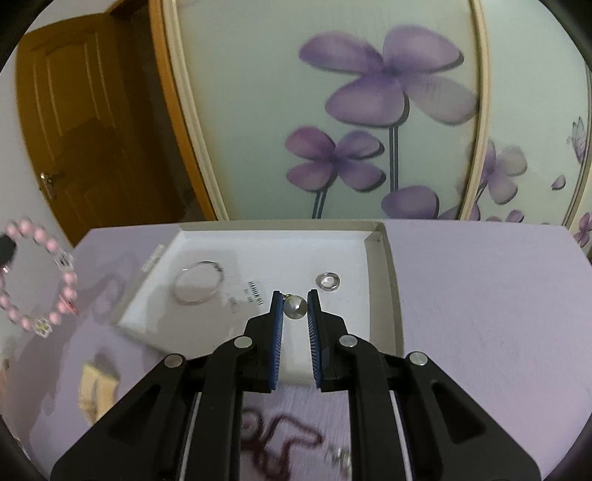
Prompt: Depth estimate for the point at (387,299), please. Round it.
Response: 20 centimeters

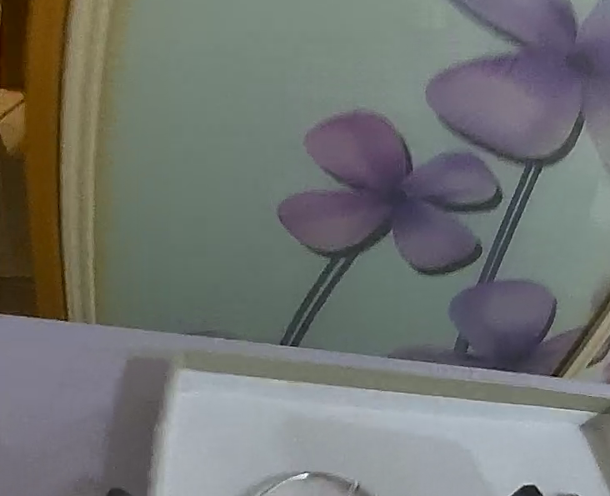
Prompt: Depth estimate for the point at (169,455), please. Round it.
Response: 22 centimeters

